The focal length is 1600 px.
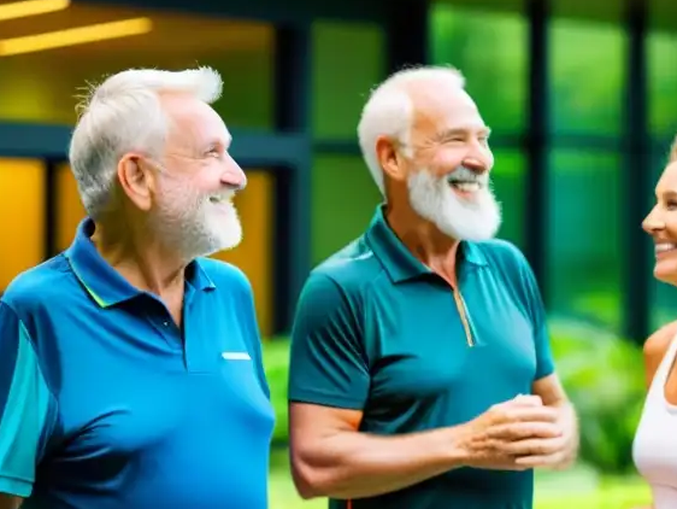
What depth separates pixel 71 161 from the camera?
287cm

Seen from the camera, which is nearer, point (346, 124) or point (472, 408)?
point (472, 408)

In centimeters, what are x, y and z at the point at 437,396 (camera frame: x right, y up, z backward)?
(20, -29, -324)

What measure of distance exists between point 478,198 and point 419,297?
0.79ft

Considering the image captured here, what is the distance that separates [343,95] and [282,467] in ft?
11.5

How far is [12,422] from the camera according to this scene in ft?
8.41

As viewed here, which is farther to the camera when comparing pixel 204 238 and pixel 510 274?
pixel 510 274

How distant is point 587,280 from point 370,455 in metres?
11.1

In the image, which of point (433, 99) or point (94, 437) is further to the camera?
point (433, 99)

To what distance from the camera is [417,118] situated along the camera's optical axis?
3336 millimetres

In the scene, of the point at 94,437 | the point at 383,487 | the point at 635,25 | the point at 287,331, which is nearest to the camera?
the point at 94,437

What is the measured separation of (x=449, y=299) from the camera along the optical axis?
11.0 ft

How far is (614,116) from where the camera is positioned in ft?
47.7

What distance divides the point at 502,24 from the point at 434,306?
10322mm

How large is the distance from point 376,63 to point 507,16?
1553mm

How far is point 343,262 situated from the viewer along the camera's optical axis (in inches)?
132

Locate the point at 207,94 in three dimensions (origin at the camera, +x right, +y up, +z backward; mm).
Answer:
(-233, 285, -2885)

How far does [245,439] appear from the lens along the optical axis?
9.10 feet

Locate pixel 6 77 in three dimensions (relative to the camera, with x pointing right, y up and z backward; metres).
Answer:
(-2.15, 1.15, -10.56)

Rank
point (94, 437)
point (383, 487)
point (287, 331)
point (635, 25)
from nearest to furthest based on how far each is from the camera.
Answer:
point (94, 437)
point (383, 487)
point (287, 331)
point (635, 25)

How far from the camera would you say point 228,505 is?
2.72 m

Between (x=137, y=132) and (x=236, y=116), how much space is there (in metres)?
9.06

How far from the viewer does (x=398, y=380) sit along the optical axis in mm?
3243
